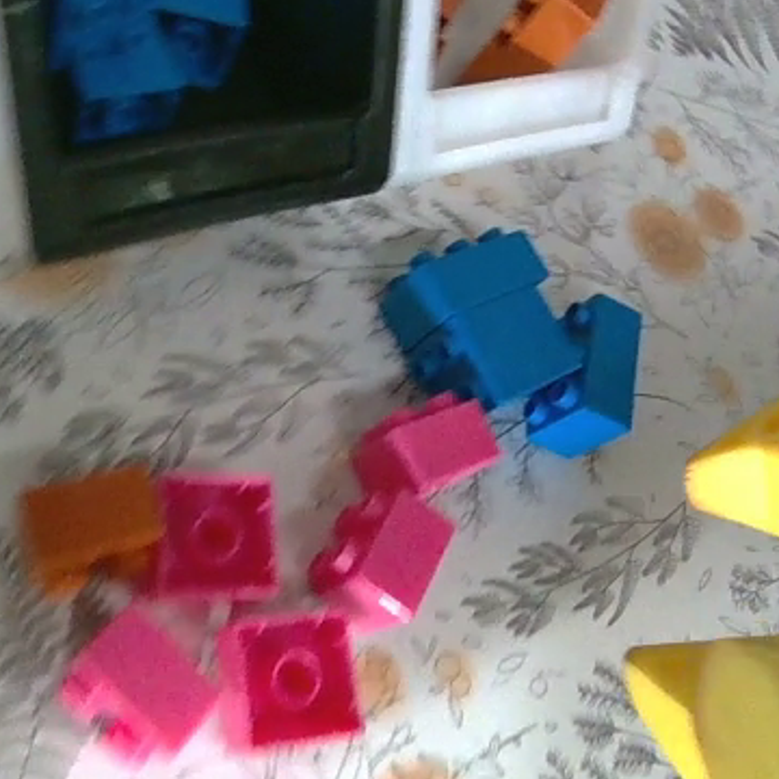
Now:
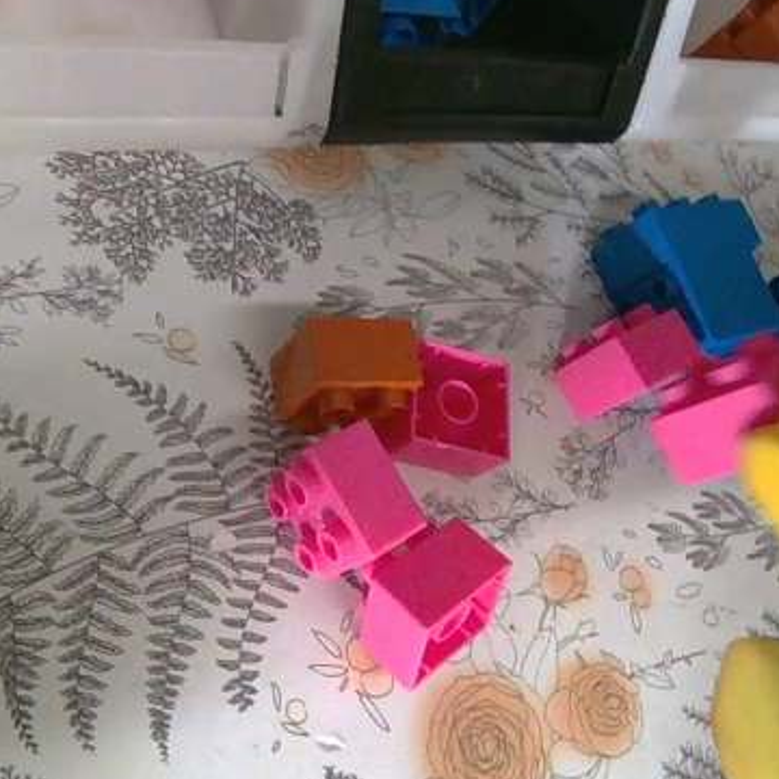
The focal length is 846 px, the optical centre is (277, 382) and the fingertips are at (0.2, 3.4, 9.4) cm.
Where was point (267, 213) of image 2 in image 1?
out of view
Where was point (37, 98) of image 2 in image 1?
out of view
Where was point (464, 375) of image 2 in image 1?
[222, 500]
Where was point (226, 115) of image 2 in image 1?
out of view
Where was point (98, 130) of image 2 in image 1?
out of view
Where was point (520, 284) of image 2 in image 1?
[298, 362]
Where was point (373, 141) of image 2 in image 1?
[96, 249]
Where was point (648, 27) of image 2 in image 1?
[382, 72]
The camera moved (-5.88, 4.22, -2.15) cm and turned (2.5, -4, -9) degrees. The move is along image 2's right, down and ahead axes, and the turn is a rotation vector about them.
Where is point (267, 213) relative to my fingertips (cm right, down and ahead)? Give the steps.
Match in image 1: out of view, so can't triangulate
Depth ≈ 26.7 cm
Right of the camera = (x − centre x) × depth / focal length = (267 − 277) × 26.7 / 846 = -0.3 cm
Down from the camera = (y − centre y) × depth / focal length = (213 − 382) × 26.7 / 846 = -5.3 cm
From the fingertips = (right, down, depth) − fingertips = (-0.3, -5.3, 26.7) − (0.2, 3.4, 9.4) = (-0.5, -8.7, 17.3) cm
If I closed now, would that point be between the fingertips? no
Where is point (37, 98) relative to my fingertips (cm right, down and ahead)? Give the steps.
Match in image 1: out of view, so can't triangulate
Depth ≈ 21.1 cm
Right of the camera = (x − centre x) × depth / focal length = (37 − 277) × 21.1 / 846 = -6.0 cm
Down from the camera = (y − centre y) × depth / focal length = (98 − 382) × 21.1 / 846 = -7.1 cm
From the fingertips = (right, down, depth) − fingertips = (-6.0, -7.1, 21.1) − (0.2, 3.4, 9.4) = (-6.2, -10.5, 11.7) cm
If I closed now, would that point be between the fingertips? no
